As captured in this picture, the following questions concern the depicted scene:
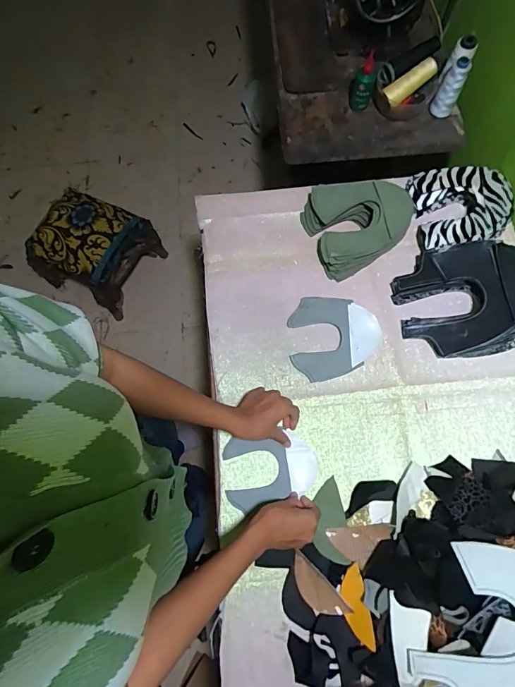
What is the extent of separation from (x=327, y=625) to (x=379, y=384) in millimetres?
380

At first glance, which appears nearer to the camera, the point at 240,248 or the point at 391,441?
the point at 391,441

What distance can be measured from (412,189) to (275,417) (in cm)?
52.0

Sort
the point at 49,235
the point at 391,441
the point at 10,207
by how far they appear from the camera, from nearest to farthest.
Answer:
the point at 391,441, the point at 49,235, the point at 10,207

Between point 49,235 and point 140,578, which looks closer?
point 140,578

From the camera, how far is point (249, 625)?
0.598 m

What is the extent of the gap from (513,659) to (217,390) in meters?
0.531

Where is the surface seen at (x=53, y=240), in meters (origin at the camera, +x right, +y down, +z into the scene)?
(-0.650, -0.327, 1.254)

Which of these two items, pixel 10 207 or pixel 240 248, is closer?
pixel 240 248

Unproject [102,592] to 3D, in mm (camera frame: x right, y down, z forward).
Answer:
(-97, 157, 247)

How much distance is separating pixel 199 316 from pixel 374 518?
1.085 meters

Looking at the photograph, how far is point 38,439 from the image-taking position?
236 mm

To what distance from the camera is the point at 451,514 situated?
0.597 m

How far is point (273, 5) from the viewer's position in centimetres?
95.0

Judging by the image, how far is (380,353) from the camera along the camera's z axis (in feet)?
2.312

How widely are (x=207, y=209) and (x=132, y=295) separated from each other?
912 mm

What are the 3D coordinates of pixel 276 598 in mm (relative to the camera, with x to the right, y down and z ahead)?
(30, 393, 607)

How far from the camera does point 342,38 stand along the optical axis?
2.945 feet

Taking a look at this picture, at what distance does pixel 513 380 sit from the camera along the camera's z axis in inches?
27.14

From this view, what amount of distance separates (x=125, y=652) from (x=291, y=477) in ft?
1.359

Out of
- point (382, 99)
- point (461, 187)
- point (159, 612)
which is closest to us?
point (159, 612)

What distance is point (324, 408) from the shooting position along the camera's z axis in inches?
27.21

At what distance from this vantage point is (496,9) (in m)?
0.809
